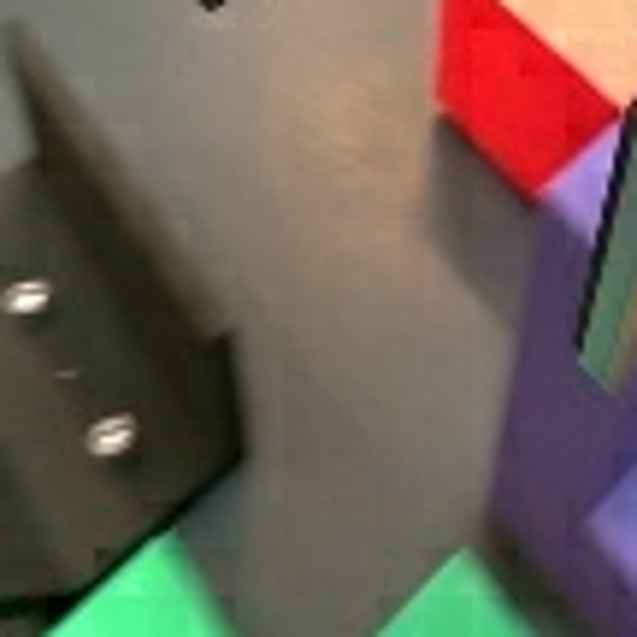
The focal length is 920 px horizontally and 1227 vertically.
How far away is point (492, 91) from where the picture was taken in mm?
310

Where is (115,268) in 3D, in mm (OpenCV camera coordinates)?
(-62, -12, 287)

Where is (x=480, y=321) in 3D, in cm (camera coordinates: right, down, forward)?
(5.3, 0.1, 29.7)

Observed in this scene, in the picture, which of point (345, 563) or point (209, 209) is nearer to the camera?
point (345, 563)

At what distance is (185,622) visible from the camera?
221 mm

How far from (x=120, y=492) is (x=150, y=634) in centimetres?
5.1

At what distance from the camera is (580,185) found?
18.8 centimetres

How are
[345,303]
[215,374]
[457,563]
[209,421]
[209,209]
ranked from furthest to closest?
[209,209] → [345,303] → [209,421] → [215,374] → [457,563]

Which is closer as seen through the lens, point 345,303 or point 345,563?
point 345,563

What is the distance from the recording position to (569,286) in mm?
193

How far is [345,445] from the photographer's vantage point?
0.28 metres

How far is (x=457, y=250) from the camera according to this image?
311 mm

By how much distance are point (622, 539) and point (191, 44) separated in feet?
0.73

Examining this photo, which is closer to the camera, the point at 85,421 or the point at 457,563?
the point at 457,563

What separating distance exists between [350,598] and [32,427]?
0.10 m

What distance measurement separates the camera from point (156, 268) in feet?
0.83

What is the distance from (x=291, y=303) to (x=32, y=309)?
81 mm

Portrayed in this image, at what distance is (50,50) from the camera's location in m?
0.36

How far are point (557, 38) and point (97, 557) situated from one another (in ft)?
0.58

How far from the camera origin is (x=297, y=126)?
340mm

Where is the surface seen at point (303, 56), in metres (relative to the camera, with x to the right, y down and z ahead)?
(-0.005, -0.076, 0.358)

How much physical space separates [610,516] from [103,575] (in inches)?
5.34

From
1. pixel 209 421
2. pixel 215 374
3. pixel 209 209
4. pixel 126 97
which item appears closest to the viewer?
pixel 215 374
